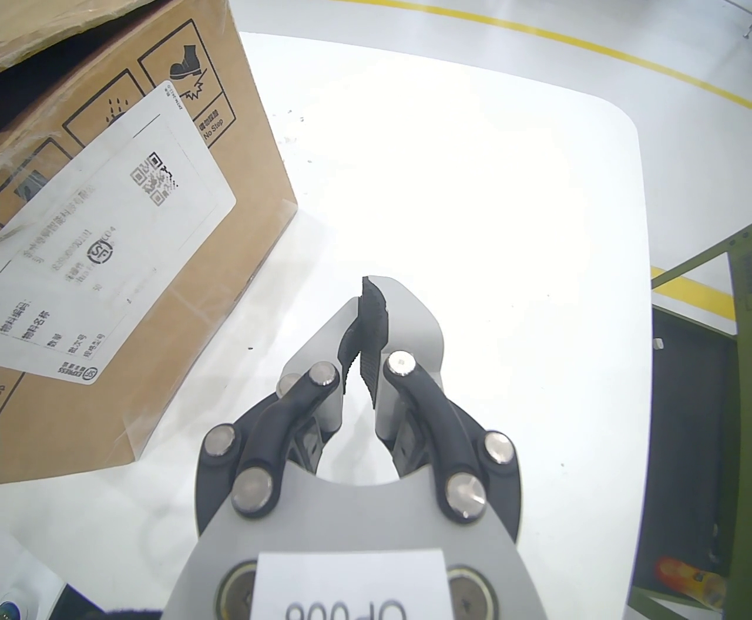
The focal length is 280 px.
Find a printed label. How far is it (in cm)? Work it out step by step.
Location: (181, 59)
Edge pixels: (163, 39), (226, 128)
Span in pixels = √((226 − 163)² + (128 − 39)²) = 109 px
Actual span ≈ 4.7 cm
Depth = focal length × actual span / span in pixels = 280 × 4.7 / 109 = 12.1 cm
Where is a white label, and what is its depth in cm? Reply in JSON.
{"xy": [90, 255], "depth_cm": 11.5}
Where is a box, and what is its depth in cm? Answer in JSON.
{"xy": [59, 427], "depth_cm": 12.7}
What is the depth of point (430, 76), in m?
0.325
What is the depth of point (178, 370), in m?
0.196
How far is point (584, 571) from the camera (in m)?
0.153
